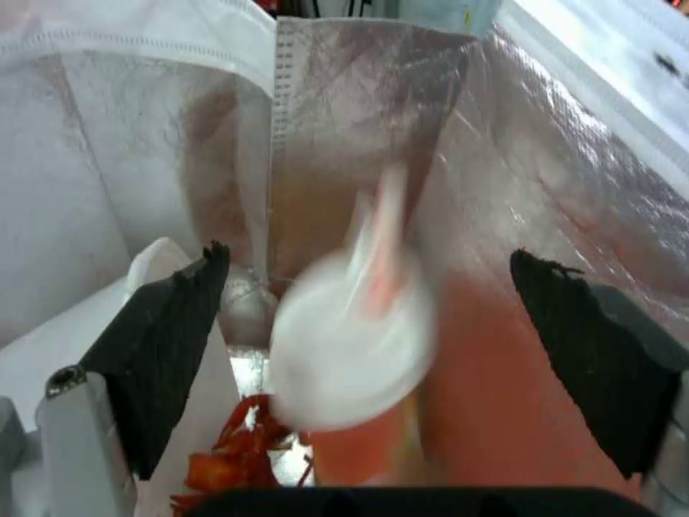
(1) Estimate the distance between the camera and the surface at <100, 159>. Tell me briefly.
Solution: The camera depth at the surface at <100, 159> is 21.1 cm.
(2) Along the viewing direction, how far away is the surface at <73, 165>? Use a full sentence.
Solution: From the lens, the surface at <73, 165> is about 20.1 cm away.
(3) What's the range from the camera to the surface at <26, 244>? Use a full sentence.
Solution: In this image, the depth of the surface at <26, 244> is roughly 20.1 cm.
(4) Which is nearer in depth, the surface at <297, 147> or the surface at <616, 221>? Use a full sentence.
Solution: Of the surface at <297, 147> and the surface at <616, 221>, the lower depth value goes to the surface at <616, 221>.
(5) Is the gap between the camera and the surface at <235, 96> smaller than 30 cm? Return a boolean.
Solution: True
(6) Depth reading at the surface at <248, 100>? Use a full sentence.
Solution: The estimated depth of the surface at <248, 100> from the camera is 21.1 cm.
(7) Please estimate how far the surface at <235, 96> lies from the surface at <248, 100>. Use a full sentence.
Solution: The surface at <248, 100> lies at a distance from the surface at <235, 96> of about 0.8 cm.
